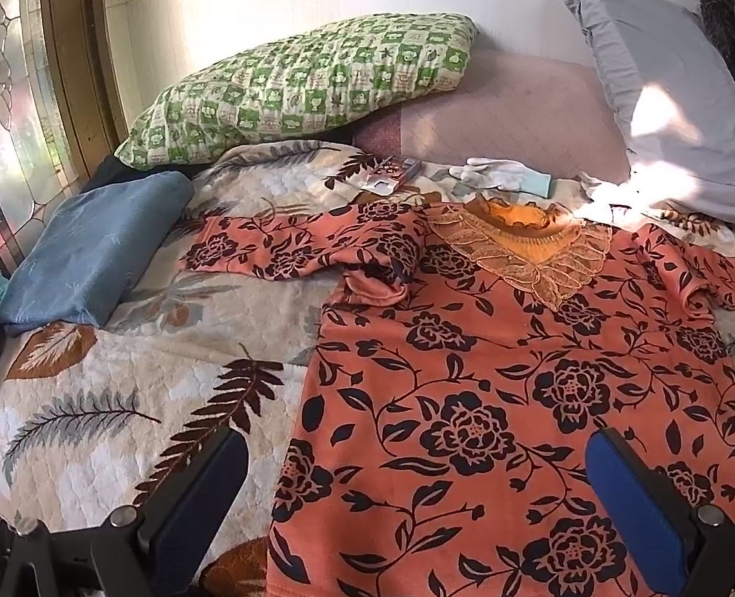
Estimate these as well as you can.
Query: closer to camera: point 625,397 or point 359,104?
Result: point 625,397
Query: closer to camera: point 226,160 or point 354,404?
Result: point 354,404
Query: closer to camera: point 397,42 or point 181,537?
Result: point 181,537
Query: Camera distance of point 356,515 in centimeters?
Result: 24.9 cm
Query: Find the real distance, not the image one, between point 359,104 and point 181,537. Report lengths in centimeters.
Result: 67.8 cm
